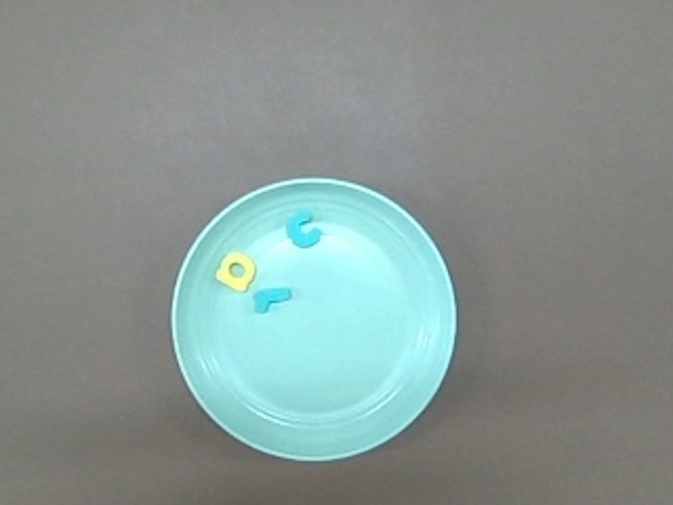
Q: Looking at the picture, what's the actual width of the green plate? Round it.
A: 20 cm.
